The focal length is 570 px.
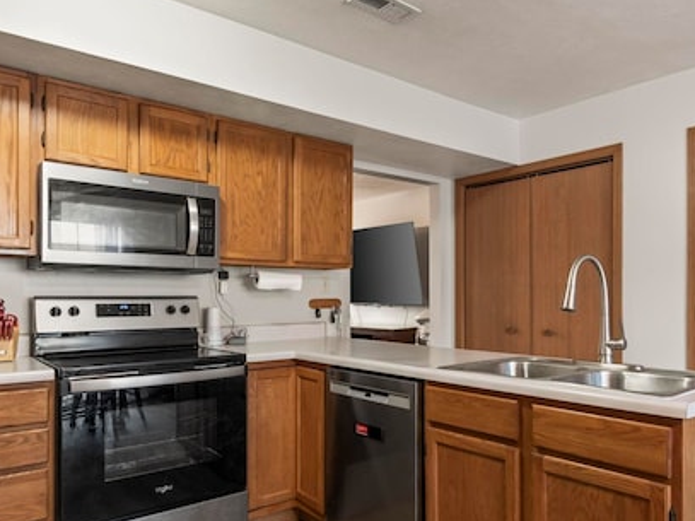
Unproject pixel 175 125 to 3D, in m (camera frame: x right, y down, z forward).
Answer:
(-0.84, -0.66, 2.90)

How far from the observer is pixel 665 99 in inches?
126

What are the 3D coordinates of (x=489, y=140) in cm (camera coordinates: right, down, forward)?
(96, -80, 383)

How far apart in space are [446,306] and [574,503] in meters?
2.86

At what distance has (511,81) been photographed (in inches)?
131

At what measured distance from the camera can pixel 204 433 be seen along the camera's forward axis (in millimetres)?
2484

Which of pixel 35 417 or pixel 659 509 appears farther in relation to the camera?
pixel 35 417

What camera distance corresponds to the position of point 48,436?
2138mm

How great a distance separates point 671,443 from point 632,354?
207 centimetres

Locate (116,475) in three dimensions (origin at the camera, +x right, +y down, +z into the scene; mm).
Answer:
(-898, 845, 2237)

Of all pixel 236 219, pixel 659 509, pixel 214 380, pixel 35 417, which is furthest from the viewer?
pixel 236 219

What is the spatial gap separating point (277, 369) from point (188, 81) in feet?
4.53

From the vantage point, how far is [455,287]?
4470mm

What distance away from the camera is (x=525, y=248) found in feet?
13.1

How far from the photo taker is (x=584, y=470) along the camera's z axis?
157 centimetres

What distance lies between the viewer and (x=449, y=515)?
2.02 metres

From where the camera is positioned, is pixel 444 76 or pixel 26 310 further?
pixel 444 76

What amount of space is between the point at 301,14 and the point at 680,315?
256cm

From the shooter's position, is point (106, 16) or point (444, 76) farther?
point (444, 76)

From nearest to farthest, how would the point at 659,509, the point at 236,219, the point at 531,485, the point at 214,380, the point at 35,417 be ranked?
the point at 659,509 → the point at 531,485 → the point at 35,417 → the point at 214,380 → the point at 236,219

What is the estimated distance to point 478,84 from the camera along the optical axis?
3.39 meters

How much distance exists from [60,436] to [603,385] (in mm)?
2005

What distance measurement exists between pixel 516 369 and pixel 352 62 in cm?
185
